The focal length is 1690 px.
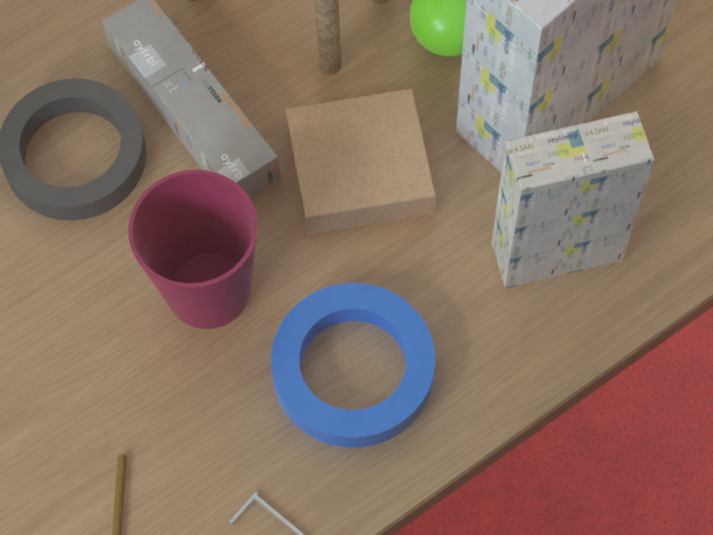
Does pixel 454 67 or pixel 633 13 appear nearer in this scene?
pixel 633 13

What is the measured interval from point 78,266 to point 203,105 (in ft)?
0.496

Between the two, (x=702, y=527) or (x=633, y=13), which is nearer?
(x=633, y=13)

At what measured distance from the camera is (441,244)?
1.248 metres

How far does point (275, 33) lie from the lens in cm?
132.3

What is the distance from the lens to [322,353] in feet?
3.988

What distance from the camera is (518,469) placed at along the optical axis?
1808 mm

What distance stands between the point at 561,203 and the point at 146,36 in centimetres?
36.1

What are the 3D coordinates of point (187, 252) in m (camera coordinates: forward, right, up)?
(1.234, -0.124, 0.011)

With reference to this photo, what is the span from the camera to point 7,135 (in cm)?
126.3

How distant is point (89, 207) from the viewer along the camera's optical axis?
4.090 feet

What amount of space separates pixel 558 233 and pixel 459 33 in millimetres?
195

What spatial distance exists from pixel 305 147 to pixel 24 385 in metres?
0.268

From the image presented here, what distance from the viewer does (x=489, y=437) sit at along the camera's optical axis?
3.899ft

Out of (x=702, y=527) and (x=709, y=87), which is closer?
(x=709, y=87)

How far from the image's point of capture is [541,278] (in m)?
1.232

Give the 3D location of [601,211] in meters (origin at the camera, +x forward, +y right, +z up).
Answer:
(1.146, 0.166, 0.038)
